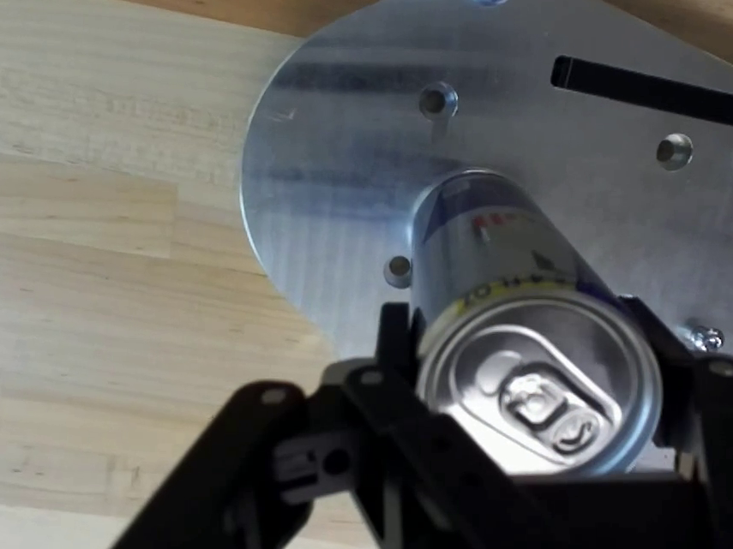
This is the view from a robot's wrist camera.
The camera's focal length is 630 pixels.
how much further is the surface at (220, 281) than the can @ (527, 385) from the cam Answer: ~137 mm
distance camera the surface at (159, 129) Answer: ~259 mm
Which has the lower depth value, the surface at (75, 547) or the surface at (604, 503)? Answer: the surface at (604, 503)
